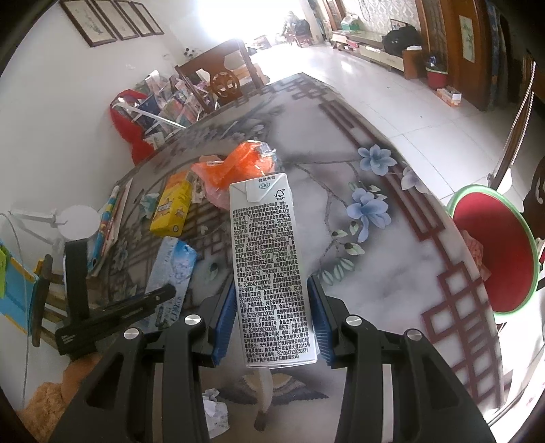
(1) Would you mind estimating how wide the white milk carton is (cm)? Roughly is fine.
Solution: 4 centimetres
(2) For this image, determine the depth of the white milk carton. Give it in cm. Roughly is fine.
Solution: 11 centimetres
